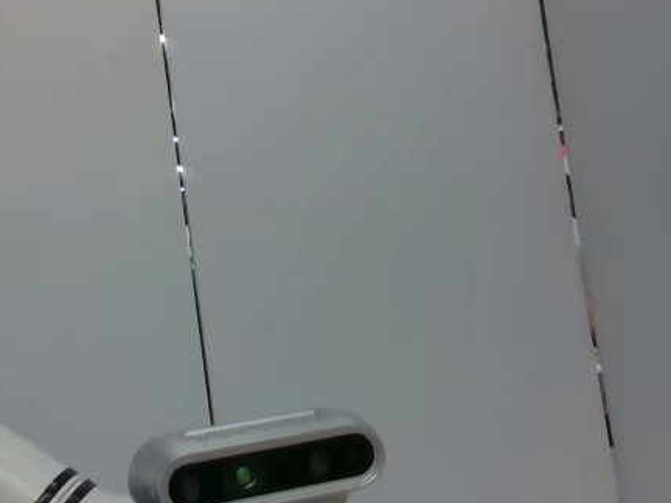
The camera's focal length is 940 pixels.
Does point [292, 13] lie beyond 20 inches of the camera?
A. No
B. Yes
B

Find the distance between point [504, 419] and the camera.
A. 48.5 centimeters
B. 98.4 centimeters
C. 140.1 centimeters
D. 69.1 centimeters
B

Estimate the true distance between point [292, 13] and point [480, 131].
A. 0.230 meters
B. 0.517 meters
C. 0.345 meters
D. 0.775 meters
A

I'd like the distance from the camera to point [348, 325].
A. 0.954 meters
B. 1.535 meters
A

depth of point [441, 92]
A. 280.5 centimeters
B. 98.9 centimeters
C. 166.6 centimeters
B

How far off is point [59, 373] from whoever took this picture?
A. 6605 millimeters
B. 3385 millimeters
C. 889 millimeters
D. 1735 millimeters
C

